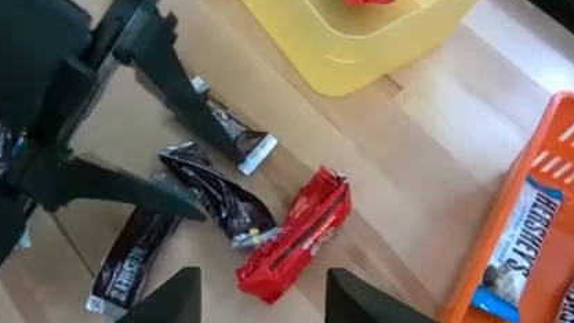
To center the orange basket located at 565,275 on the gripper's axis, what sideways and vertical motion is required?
17.9 centimetres right, then 6.4 centimetres down
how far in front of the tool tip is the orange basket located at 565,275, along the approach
12.9 centimetres
